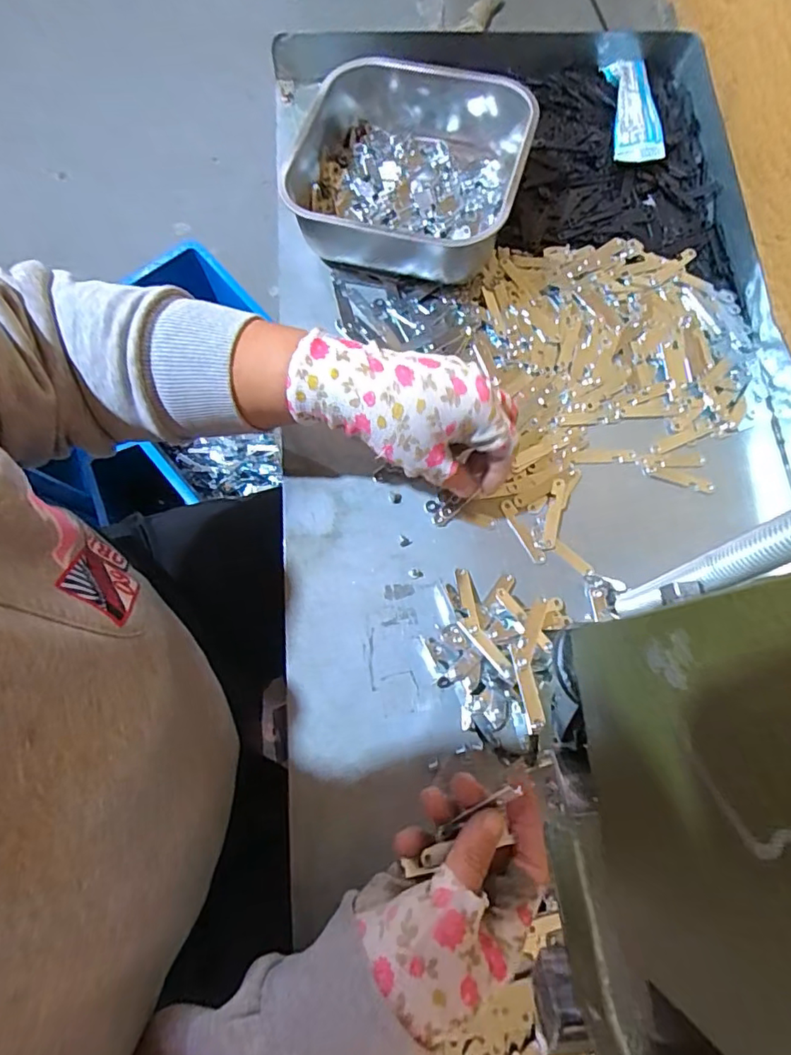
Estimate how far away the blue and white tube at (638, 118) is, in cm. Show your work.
Edges: (628, 59), (640, 164)
Physical size ≈ 9.7 cm
Size in pixels = √((640 − 628)² + (164 − 59)²) = 106 px
Focal length ≈ 540 px
Distance from the camera = focal length × physical size / size in pixels = 540 × 9.7 / 106 = 49.4 cm
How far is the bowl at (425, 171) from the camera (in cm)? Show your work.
Edges: (293, 147), (518, 188)
Physical size ≈ 19.0 cm
Size in pixels = √((518 − 293)² + (188 − 147)²) = 229 px
Distance from the camera = focal length × physical size / size in pixels = 540 × 19.0 / 229 = 44.8 cm
